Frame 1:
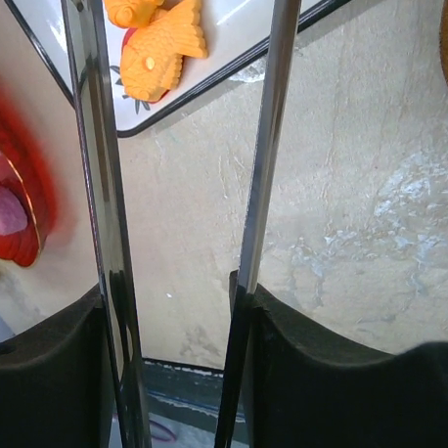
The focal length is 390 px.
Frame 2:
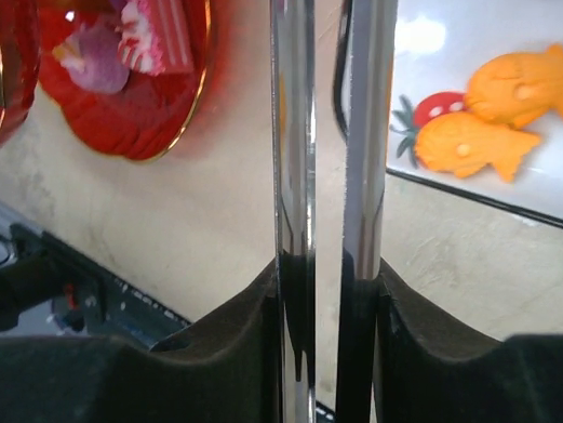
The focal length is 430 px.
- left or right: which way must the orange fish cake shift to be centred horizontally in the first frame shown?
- right
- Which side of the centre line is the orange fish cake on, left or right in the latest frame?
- right
